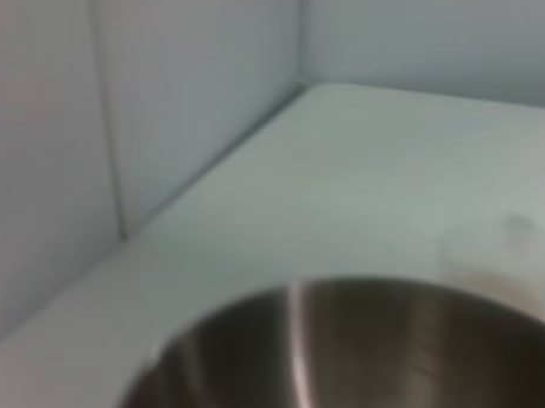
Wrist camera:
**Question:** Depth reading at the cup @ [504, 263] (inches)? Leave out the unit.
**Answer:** 21.0

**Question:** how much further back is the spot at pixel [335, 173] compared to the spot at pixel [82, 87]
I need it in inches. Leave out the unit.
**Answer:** 6.5

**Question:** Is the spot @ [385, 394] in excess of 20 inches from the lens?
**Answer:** no

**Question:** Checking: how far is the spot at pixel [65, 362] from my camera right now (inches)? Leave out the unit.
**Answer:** 18.0

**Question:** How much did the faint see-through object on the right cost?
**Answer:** The photo doesn't show its price, so I can't tell.

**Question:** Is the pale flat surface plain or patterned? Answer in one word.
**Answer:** Plain

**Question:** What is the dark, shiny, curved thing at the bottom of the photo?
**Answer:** It looks like a rounded metallic container, such as a pot, bowl or cup, but it's too close and blurry to be certain.

